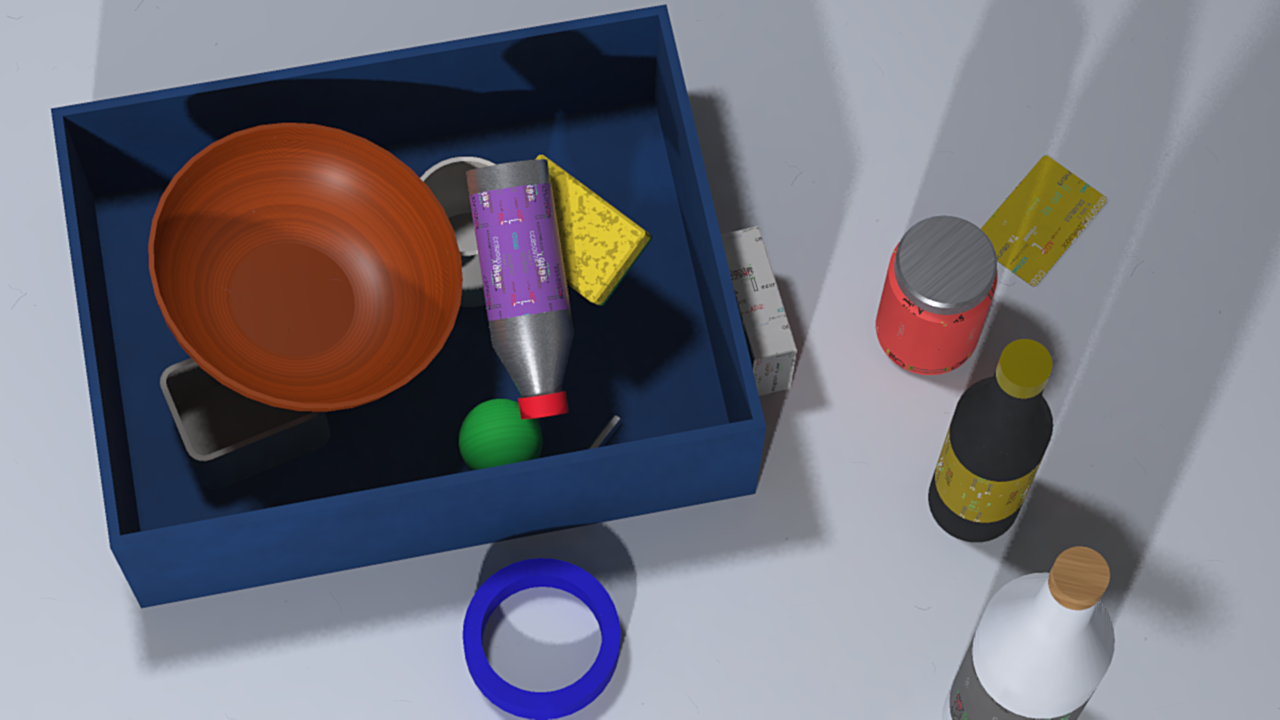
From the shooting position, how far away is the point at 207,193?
1709 mm

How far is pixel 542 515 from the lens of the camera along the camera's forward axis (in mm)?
1720

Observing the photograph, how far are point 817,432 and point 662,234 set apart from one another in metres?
0.174

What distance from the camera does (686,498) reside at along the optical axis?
174.6 cm

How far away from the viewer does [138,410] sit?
177.7cm

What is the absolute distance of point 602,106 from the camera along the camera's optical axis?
6.116 ft

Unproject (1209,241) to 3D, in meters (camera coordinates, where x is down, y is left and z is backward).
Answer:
(-0.080, -0.385, -1.839)

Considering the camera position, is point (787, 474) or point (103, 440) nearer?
point (103, 440)

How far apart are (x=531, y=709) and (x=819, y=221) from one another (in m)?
0.396

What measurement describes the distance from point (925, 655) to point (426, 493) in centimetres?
33.8

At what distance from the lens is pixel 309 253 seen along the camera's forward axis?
5.710ft

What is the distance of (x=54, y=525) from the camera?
5.739 feet

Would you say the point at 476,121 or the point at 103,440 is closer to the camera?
the point at 103,440

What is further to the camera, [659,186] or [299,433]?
[659,186]

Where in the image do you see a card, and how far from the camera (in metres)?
[1041,219], 1.843 metres

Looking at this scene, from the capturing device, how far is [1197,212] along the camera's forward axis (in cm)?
184.8

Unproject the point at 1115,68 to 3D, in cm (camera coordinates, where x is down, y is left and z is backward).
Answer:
(-20.2, -33.0, -188.9)

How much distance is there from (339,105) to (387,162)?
8.3 centimetres
